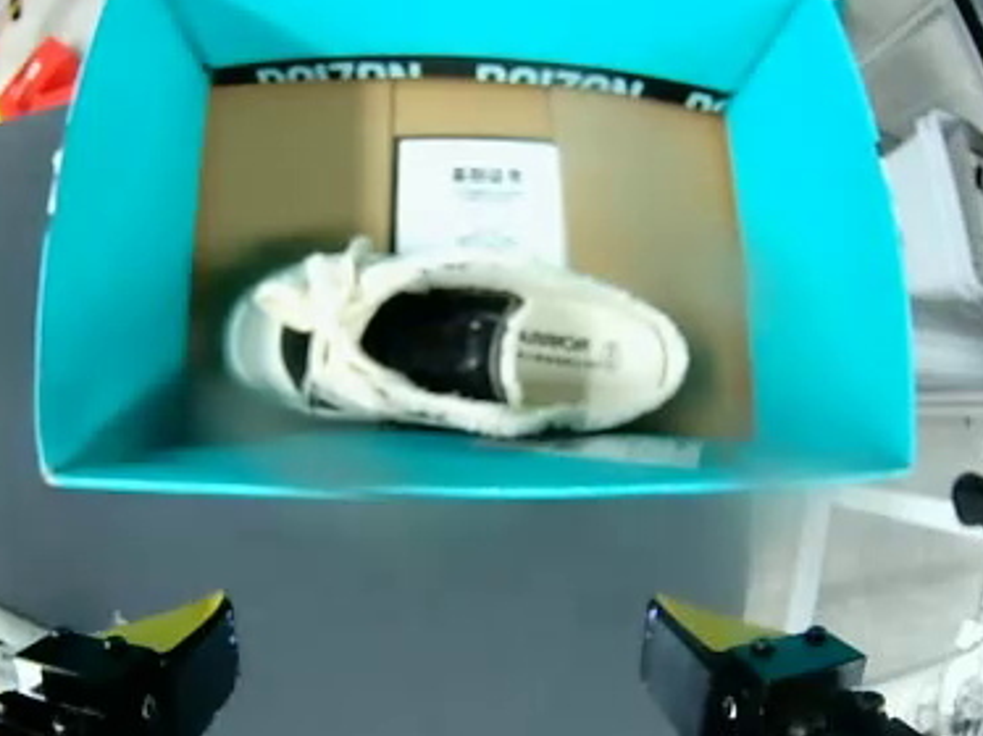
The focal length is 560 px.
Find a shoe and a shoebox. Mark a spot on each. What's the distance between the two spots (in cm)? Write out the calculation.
Shoe: at (487, 343), depth ~ 26.3 cm
Shoebox: at (248, 111), depth ~ 33.7 cm
Gap in the image plane ~ 24.2 cm
Depth gap = 33.7 - 26.3 = 7.4 cm
Distance = sqrt(gap in the image plane**2 + depth gap**2) = sqrt(24.2**2 + 7.4**2) = 25.3 cm
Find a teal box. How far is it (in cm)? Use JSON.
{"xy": [201, 1], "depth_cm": 24.3}
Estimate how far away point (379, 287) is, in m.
0.263
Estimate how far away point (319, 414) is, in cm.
29.9
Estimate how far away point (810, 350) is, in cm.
27.9
